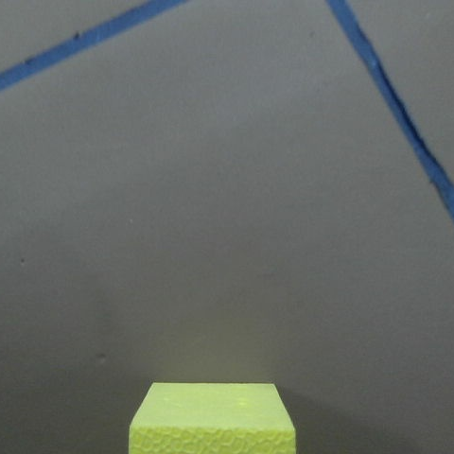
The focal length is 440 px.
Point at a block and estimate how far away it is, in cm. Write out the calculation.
Pixel: (181, 418)
Edges: (133, 418), (289, 418)
Apparent size = 289 - 133 = 156 px
Real size ~ 5.9 cm
Distance = focal length * real size / apparent size = 440 * 5.9 / 156 = 16.6 cm
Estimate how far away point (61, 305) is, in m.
0.23
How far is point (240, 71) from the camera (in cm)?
23.5
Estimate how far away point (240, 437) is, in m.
0.16
